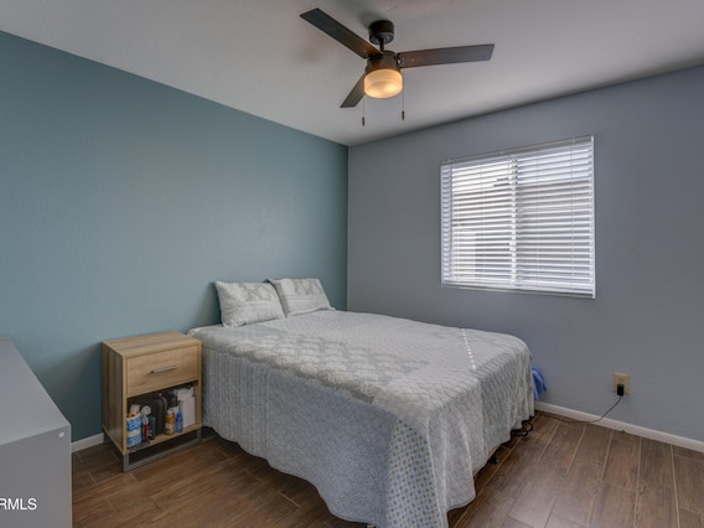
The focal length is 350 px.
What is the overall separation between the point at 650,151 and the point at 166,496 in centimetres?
361

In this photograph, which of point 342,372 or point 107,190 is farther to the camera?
point 107,190

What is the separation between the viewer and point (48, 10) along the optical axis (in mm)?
1754

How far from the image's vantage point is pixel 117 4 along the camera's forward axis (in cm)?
171

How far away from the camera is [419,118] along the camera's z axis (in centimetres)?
320

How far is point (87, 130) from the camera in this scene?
7.24ft

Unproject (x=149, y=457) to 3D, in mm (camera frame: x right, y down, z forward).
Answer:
(-1223, 1169, 2117)

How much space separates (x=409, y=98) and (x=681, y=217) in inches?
79.0

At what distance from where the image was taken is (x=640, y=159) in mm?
2472

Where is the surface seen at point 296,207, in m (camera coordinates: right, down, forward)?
(-0.56, -0.57, 3.57)

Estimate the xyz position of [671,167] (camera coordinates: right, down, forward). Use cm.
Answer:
(210, -63, 237)

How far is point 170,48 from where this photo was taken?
6.87ft

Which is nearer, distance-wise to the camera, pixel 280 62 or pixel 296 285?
pixel 280 62

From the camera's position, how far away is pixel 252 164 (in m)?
3.15

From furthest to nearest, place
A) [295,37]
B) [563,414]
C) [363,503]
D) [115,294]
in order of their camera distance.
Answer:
[563,414], [115,294], [295,37], [363,503]

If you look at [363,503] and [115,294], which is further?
[115,294]

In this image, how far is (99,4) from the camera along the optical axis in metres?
1.71

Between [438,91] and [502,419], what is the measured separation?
2.26m

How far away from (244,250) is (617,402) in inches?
122

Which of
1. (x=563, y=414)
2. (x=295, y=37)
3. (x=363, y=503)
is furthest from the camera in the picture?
(x=563, y=414)

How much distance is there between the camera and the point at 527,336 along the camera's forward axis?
2.93 m

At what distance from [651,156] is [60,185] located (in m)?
3.81

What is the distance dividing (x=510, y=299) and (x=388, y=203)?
1.53 meters
